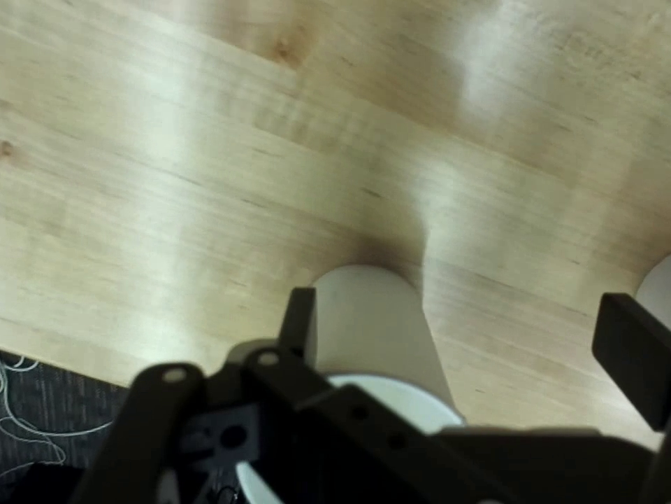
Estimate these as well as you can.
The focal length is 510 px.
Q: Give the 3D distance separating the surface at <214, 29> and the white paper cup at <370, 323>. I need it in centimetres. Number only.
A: 12.2
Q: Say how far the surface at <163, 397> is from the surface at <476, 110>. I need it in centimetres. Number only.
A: 15.5
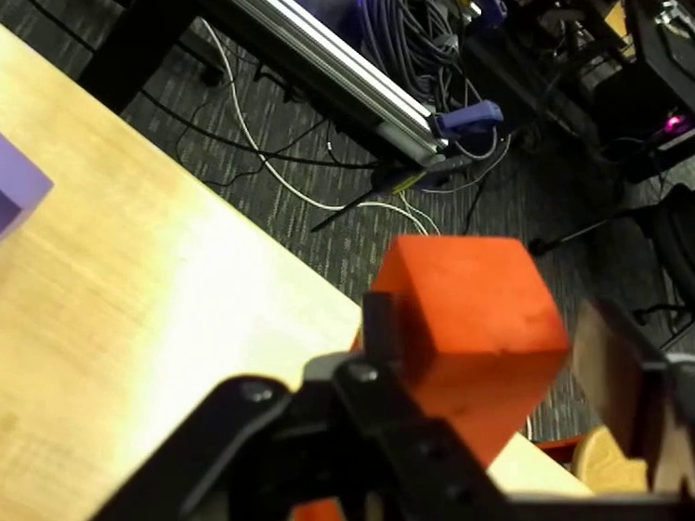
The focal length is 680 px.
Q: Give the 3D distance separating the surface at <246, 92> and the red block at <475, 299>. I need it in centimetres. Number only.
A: 200.8
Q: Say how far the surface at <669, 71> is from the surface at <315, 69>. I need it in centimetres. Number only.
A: 191.5
